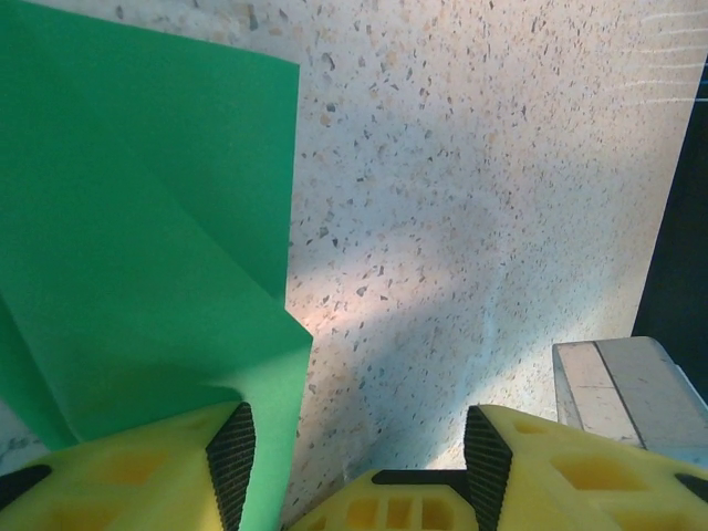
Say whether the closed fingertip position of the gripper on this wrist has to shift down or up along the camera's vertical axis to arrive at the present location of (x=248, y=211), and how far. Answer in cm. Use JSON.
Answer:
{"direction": "up", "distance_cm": 4.6}

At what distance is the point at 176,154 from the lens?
76 millimetres

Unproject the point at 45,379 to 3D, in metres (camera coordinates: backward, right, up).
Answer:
(-0.071, -0.052, -0.019)

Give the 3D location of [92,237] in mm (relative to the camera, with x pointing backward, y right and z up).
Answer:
(-69, -42, 4)

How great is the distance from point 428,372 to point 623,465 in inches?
4.52

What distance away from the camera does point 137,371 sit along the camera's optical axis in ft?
0.26

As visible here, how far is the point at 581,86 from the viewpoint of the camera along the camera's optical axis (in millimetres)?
220

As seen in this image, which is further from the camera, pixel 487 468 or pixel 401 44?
pixel 401 44

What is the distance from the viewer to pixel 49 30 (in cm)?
6.2

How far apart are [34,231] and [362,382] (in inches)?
4.20

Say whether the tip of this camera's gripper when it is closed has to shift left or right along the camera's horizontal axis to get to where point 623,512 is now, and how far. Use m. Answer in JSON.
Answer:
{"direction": "right", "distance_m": 0.034}

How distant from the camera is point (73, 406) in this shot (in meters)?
0.07

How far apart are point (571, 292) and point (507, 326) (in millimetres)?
99

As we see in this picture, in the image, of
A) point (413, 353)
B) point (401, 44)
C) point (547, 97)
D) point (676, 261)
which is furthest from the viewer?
point (676, 261)

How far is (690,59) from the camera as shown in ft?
1.26

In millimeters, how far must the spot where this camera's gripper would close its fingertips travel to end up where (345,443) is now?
62

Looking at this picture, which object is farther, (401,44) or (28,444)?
(401,44)

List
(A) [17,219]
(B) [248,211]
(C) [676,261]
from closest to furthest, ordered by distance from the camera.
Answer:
1. (A) [17,219]
2. (B) [248,211]
3. (C) [676,261]

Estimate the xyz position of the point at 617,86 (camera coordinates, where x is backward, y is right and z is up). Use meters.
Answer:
(-0.261, 0.161, 0.109)

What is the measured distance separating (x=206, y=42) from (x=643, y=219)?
44.8 centimetres

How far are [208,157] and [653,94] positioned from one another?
1.205 feet

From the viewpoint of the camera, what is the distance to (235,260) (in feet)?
0.30

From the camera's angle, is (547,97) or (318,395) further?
(547,97)

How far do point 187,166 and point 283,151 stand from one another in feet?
0.08

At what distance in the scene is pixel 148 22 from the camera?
0.07 m

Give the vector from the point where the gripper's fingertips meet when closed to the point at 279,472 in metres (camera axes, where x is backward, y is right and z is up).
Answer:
(-0.026, -0.022, -0.024)

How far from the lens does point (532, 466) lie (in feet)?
0.21
